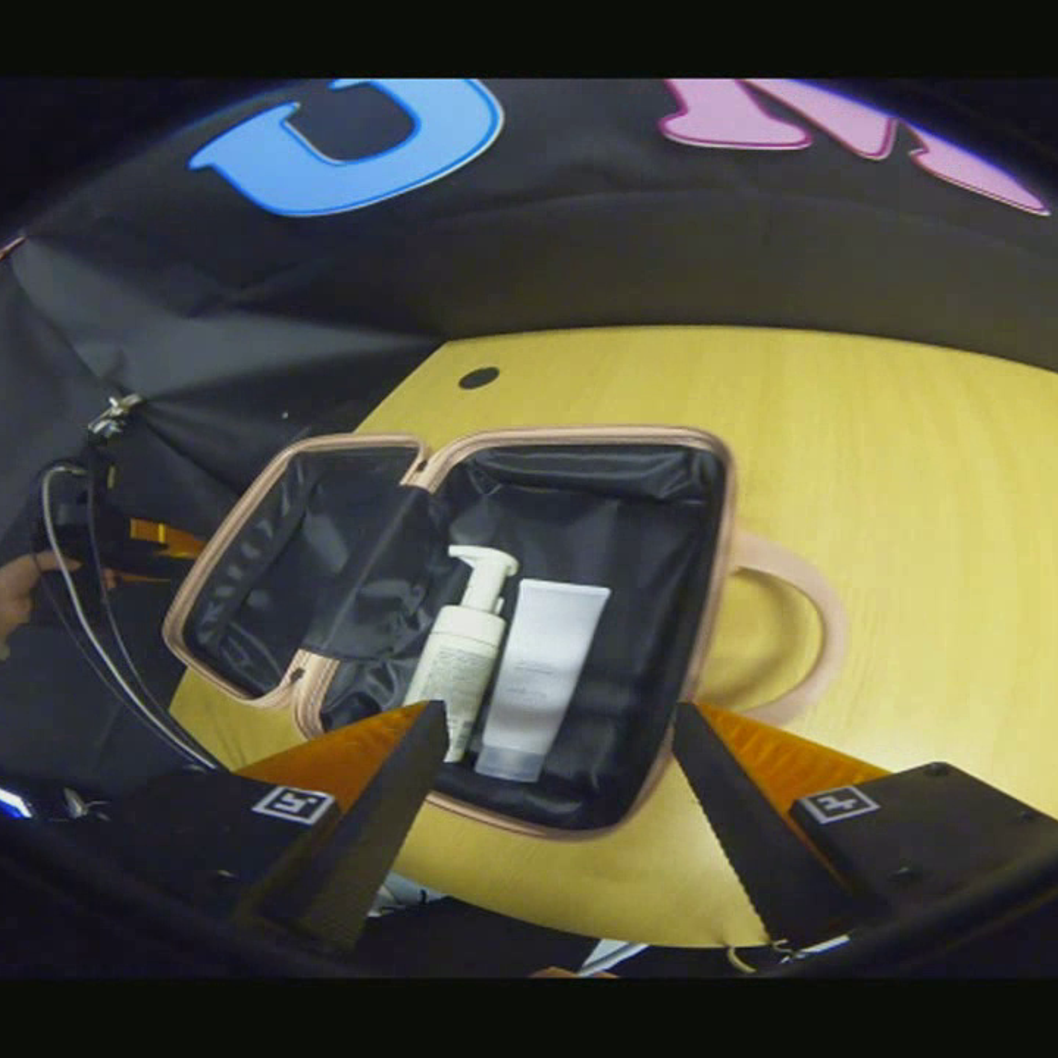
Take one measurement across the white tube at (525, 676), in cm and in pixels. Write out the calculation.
Physical size ≈ 5.0 cm
Edges: (499, 669), (573, 689)
Size in pixels = √((573 − 499)² + (689 − 669)²) = 77 px
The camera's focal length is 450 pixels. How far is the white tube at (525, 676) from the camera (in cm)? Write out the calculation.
Depth = focal length × physical size / size in pixels = 450 × 5.0 / 77 = 29.2 cm
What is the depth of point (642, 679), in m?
0.260
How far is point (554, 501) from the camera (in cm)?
34.4
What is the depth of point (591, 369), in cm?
45.8
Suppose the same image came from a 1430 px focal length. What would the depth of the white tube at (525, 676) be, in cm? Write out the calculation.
Depth = focal length × physical size / size in pixels = 1430 × 5.0 / 77 = 92.9 cm
